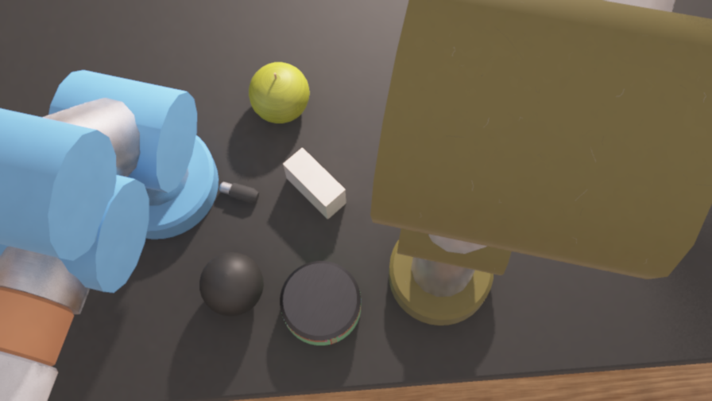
From the viewpoint of this photo, the plug at (240, 192) is 82.7 cm away.
From the look of it, the can at (320, 302) is 75.9 cm from the camera.
The distance between the lens and the point at (404, 0) is 94.0 cm.
The block at (315, 183) sits 80.3 cm from the camera.
The camera's distance to the point at (67, 145) comes out to 51.3 cm.
From the point at (150, 243) to the plug at (240, 192) it is 11.6 cm.
From the block at (315, 183) to the point at (342, 313) it is 14.7 cm.
The depth of the point at (342, 313) is 75.5 cm.
